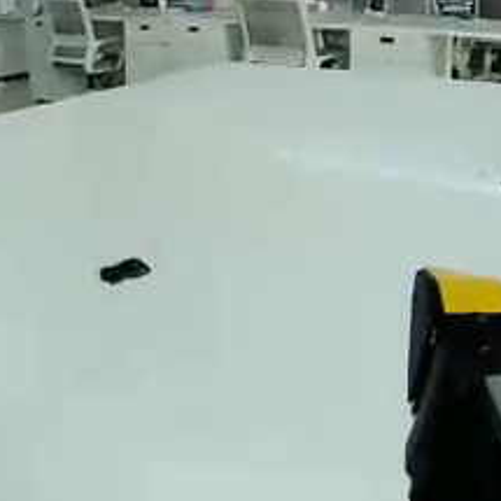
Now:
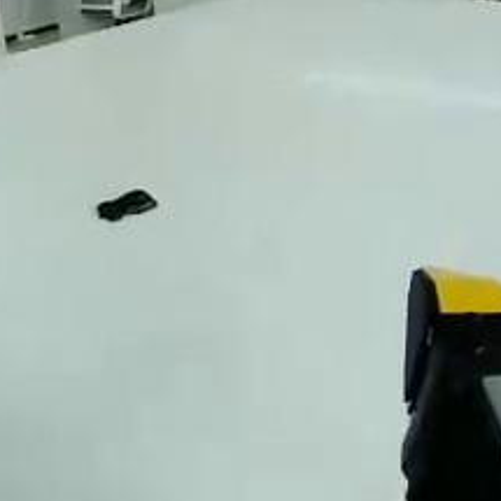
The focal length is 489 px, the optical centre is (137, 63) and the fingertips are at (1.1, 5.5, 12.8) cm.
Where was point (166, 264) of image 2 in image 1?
[159, 321]
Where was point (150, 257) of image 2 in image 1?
[144, 318]
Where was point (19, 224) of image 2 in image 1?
[27, 283]
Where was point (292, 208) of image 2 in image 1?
[266, 277]
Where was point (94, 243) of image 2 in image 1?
[91, 303]
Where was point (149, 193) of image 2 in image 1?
[143, 261]
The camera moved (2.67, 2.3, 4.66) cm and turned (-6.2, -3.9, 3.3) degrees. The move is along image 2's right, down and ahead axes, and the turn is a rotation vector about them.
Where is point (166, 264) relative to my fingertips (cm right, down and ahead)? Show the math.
Same point in image 1: (159, 321)
Lens distortion: too large to triangulate
Depth by eye ≈ 22.1 cm
Right of the camera ≈ 1.4 cm
Down from the camera ≈ 9.7 cm
From the fingertips = (right, down, depth) - fingertips = (1.4, 9.7, 22.1) - (1.1, 5.5, 12.8) = (0.3, 4.2, 9.3) cm
If I closed now, would that point be between the fingertips? no
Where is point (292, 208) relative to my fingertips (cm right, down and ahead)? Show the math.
Same point in image 1: (266, 277)
Lens distortion: too large to triangulate
Depth by eye ≈ 25.3 cm
Right of the camera ≈ 8.6 cm
Down from the camera ≈ 8.1 cm
From the fingertips = (right, down, depth) - fingertips = (8.6, 8.1, 25.3) - (1.1, 5.5, 12.8) = (7.5, 2.6, 12.5) cm
If I closed now, would that point be between the fingertips? no
